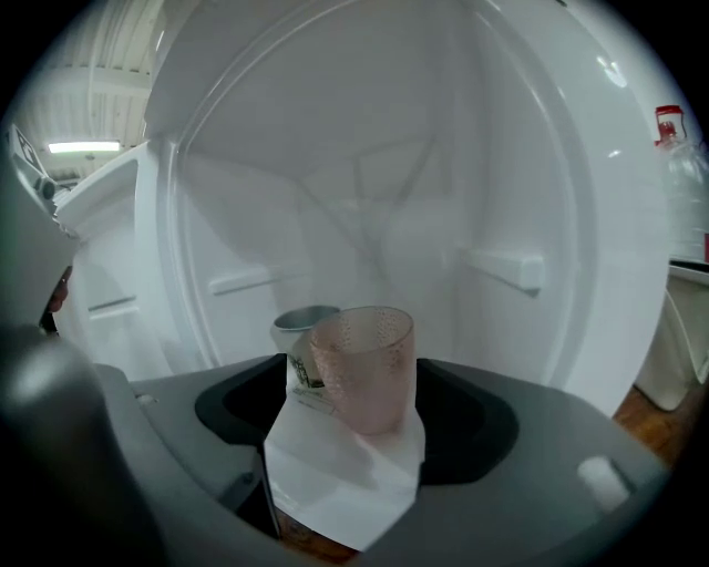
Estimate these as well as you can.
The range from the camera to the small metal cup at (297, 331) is 0.153m.
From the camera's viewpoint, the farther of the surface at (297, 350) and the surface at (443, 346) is the surface at (443, 346).
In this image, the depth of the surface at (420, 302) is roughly 0.196m.
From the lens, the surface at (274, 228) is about 0.202m away.
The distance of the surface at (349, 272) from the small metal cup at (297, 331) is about 0.108m.
